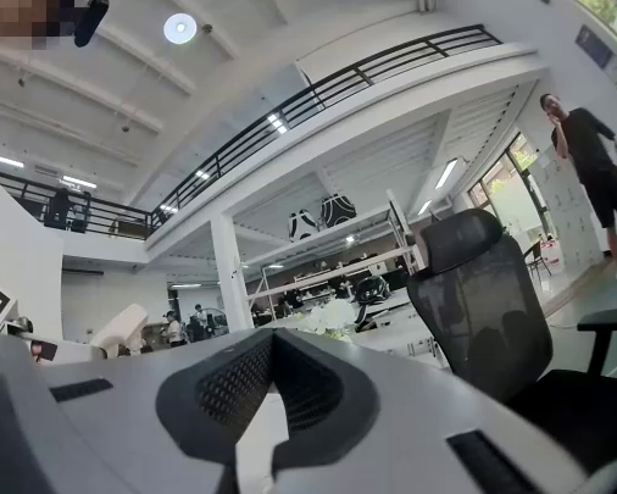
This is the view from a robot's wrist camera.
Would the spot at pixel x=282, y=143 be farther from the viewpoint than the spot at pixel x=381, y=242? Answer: No
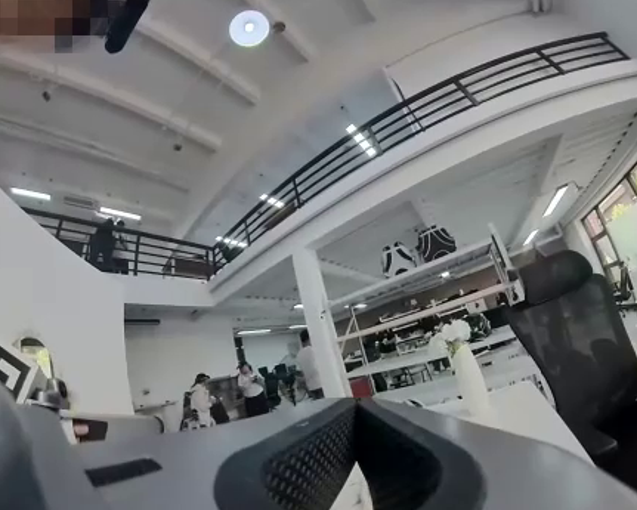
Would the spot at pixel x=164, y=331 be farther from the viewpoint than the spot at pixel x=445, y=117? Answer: Yes
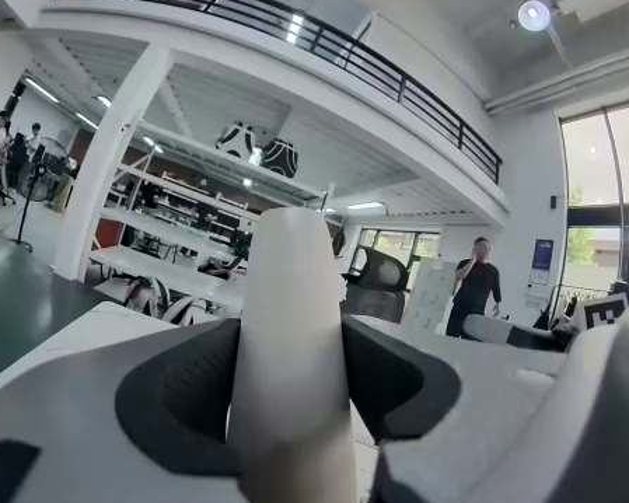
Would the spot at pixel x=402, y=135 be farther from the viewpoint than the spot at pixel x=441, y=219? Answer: No
